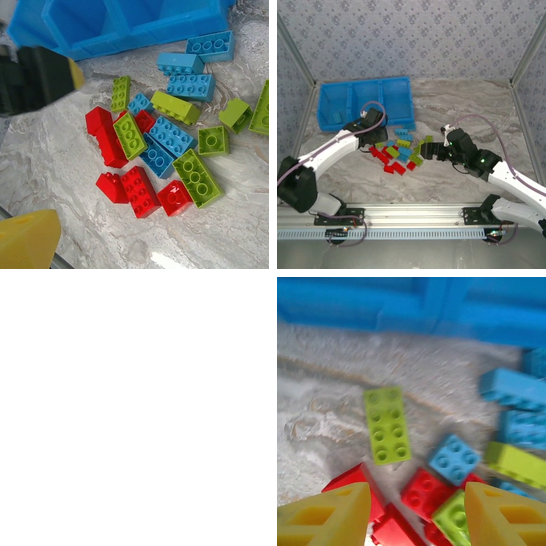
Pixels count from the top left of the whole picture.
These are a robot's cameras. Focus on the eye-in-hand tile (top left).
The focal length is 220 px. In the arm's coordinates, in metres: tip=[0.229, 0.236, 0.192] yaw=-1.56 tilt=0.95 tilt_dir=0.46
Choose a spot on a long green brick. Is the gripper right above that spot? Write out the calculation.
Long green brick: pixel (196, 179)
Spot straight below the gripper: (250, 218)
Offset right in the image ≈ -0.052 m
Offset up in the image ≈ 0.046 m
Image right, in the arm's axes = (cos(yaw), sin(yaw)) = (cos(-1.56), sin(-1.56)) = (0.011, -1.000)
Image up, in the arm's axes = (-sin(yaw), cos(yaw)) = (1.000, 0.011)
Move = offset right × image right + offset up × image up = -0.052 × (0.011, -1.000) + 0.046 × (1.000, 0.011) = (0.045, 0.053) m
New position = tip + move = (0.229, 0.236) + (0.045, 0.053) = (0.274, 0.289) m
Length of the move = √(0.045² + 0.053²) = 0.070 m
Lined up (within 0.02 m)? 0.070 ≥ 0.02, so no
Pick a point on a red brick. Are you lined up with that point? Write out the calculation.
Red brick: pixel (175, 196)
Spot straight below the gripper: (250, 218)
Offset right in the image ≈ -0.078 m
Offset up in the image ≈ 0.026 m
Image right, in the arm's axes = (cos(yaw), sin(yaw)) = (cos(-1.56), sin(-1.56)) = (0.011, -1.000)
Image up, in the arm's axes = (-sin(yaw), cos(yaw)) = (1.000, 0.011)
Move = offset right × image right + offset up × image up = -0.078 × (0.011, -1.000) + 0.026 × (1.000, 0.011) = (0.025, 0.078) m
New position = tip + move = (0.229, 0.236) + (0.025, 0.078) = (0.254, 0.314) m
Length of the move = √(0.025² + 0.078²) = 0.082 m
Lined up (within 0.02 m)? 0.082 ≥ 0.02, so no
